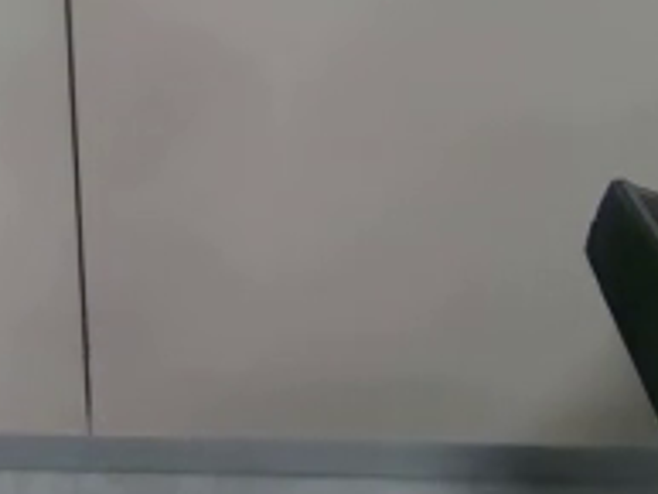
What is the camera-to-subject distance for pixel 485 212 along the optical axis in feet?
2.20

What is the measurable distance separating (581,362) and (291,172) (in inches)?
10.20

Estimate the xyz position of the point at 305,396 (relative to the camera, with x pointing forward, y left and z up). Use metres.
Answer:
(0.765, 0.018, -0.104)

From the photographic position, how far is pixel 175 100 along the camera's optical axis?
23.35 inches

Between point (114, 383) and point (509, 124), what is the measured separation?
0.31 meters

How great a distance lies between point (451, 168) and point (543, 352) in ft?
0.57

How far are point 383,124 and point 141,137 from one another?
13.3cm

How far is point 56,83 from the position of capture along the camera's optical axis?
57.5 cm

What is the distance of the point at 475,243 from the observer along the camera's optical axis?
687 millimetres

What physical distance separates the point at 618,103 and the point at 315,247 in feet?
0.61

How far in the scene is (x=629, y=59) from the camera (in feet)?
2.00

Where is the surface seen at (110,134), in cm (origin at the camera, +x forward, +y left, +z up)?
(60.2, 12.2, 6.2)

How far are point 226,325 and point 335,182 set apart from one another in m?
0.13

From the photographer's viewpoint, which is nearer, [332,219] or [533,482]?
[332,219]

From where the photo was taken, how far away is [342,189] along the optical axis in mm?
648

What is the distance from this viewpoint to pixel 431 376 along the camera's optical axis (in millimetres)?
764

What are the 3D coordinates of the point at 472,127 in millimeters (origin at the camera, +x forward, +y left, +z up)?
(628, -75, 64)

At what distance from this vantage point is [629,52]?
23.96 inches

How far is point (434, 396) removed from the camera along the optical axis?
30.61 inches
